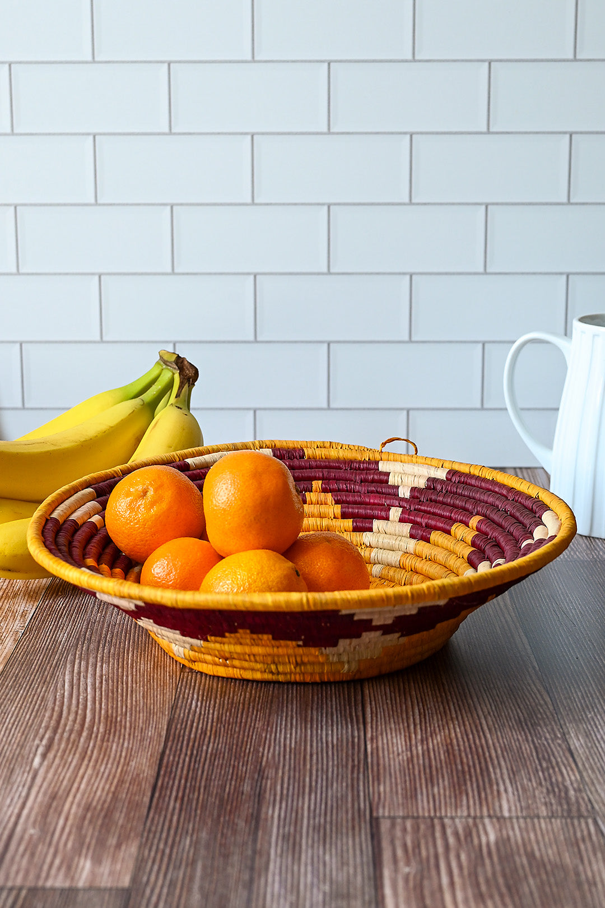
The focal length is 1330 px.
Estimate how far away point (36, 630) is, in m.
0.839
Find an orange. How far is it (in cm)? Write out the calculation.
Pixel: (253, 574)
Edges: (206, 575), (299, 574)
Span in pixels = √((299 − 206)² + (575 − 574)²) = 93 px
Physical span ≈ 5.1 cm
Depth = focal length × physical span / span in pixels = 1330 × 5.1 / 93 = 72.9 cm
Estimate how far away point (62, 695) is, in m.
0.757
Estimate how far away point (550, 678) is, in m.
0.774
